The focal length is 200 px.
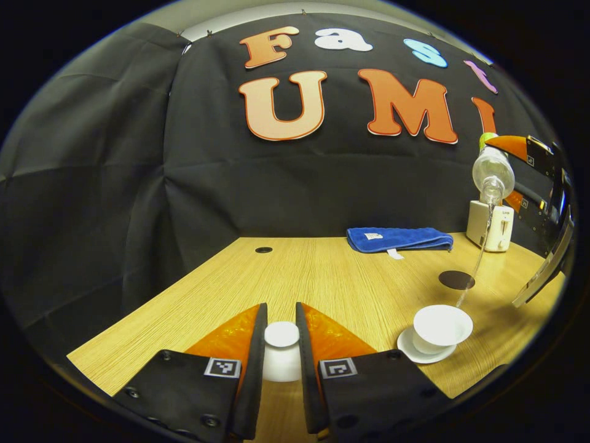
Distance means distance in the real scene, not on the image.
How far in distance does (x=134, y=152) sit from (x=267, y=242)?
586 millimetres

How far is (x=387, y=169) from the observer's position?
1.947 ft

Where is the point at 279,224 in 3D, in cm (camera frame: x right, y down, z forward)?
(-5.6, 1.1, 70.9)

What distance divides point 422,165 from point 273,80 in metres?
0.634

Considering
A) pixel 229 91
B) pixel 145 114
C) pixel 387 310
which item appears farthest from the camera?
pixel 229 91

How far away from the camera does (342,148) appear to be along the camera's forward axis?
23.45 inches

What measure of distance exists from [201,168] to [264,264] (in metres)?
0.443

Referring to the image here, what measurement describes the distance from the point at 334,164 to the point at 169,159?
58.9cm

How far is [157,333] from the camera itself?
7.64 inches

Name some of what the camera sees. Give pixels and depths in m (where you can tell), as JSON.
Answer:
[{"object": "open white teacup", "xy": [442, 323]}, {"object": "table", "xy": [316, 277], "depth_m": 0.431}, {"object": "dark round coaster", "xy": [455, 279]}, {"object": "folded blue cloth", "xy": [399, 238], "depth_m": 0.572}, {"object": "bottle", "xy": [493, 173]}, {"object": "white teacup lid", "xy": [281, 341], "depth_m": 0.093}]

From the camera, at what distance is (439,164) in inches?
21.63

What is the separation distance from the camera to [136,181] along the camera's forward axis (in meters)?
0.459

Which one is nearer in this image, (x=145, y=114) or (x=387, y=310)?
(x=387, y=310)

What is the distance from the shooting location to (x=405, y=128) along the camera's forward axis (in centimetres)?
52.6

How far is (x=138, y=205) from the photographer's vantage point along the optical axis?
1.560ft

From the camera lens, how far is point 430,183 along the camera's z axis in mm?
583

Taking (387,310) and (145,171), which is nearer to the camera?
(387,310)

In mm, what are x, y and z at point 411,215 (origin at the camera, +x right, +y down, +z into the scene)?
(429, -27, 634)
